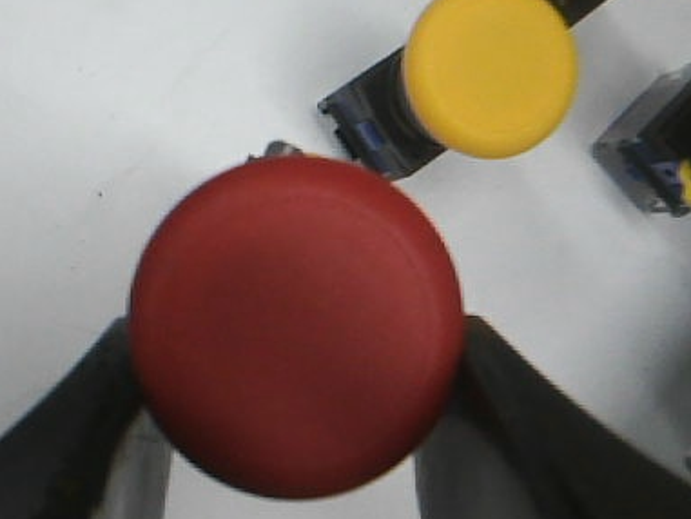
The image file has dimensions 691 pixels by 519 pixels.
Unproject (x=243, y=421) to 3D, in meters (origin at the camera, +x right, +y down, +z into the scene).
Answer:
(-0.011, 0.018, 0.101)

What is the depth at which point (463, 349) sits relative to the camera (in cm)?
11.0

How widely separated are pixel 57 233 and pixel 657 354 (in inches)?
7.16

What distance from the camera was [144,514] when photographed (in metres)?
0.109

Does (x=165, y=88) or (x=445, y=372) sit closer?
(x=445, y=372)

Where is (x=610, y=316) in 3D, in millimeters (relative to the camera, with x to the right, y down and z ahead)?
(80, 17, 279)

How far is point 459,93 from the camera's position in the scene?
7.27 inches

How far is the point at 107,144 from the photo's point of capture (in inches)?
9.43

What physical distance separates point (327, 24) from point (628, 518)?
7.94 inches

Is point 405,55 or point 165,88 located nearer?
point 405,55

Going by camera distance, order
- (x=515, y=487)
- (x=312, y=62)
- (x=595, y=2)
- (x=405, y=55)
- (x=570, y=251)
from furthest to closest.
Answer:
(x=570, y=251)
(x=312, y=62)
(x=595, y=2)
(x=405, y=55)
(x=515, y=487)

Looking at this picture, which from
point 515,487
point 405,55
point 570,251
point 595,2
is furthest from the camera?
point 570,251

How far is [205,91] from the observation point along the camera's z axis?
246 millimetres

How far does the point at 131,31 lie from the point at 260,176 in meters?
0.155

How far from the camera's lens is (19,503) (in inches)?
2.94

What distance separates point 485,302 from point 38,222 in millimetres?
130

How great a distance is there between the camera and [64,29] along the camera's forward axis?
23.6 cm

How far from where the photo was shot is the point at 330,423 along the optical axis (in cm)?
10.2

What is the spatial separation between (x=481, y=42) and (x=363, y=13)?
0.264 ft

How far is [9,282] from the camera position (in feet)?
0.766

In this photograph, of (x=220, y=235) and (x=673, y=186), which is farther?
(x=673, y=186)

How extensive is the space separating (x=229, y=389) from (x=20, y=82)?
0.538ft

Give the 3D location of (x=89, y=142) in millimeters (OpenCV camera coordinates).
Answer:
(-70, -32, 238)
